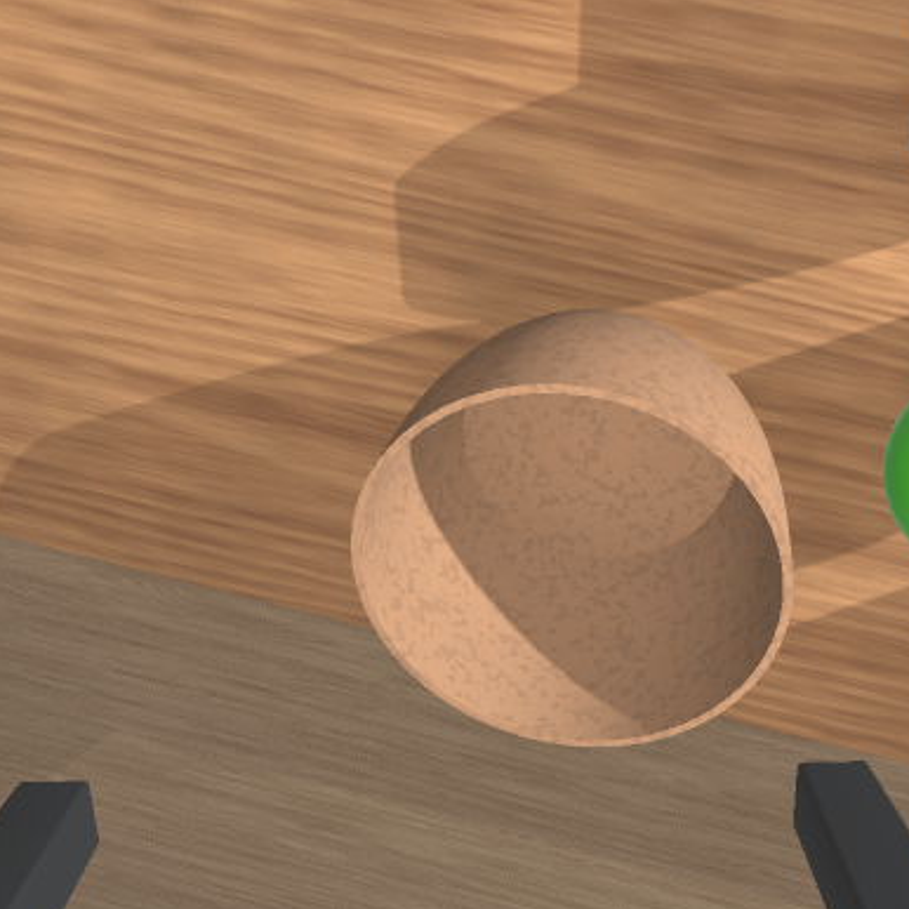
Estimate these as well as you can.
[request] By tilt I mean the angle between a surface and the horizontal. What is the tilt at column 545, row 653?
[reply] 84 deg
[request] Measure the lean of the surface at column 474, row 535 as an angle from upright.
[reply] 17 deg
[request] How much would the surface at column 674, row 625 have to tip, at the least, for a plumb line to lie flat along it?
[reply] 9 deg
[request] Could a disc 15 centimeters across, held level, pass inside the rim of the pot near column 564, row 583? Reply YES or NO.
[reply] NO
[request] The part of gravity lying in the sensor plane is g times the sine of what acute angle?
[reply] 33 deg
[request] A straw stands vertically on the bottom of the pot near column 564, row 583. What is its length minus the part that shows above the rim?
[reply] 7 centimeters
